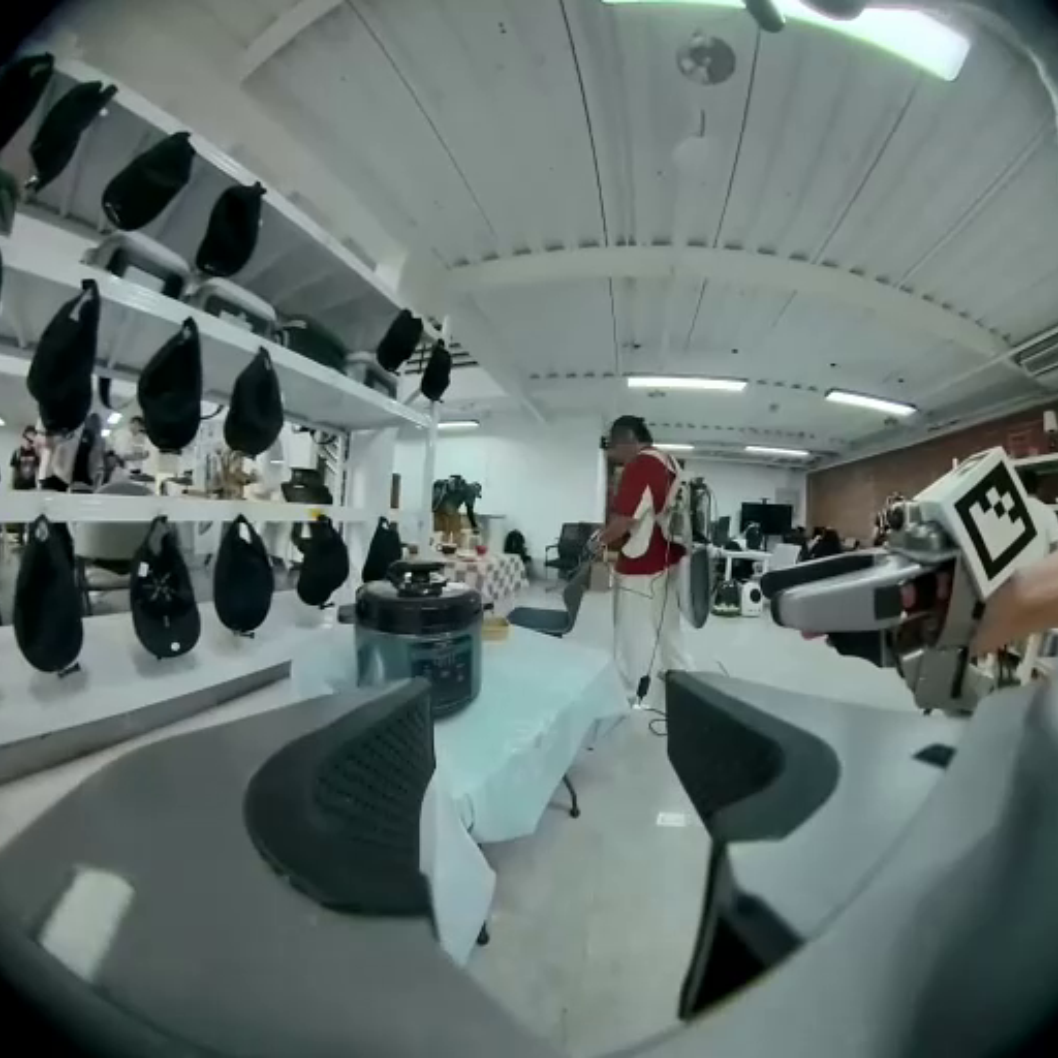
Sanity check: how long is the lid at (416, 600) really, in m? Reply in plain English.
Roughly 0.225 m.

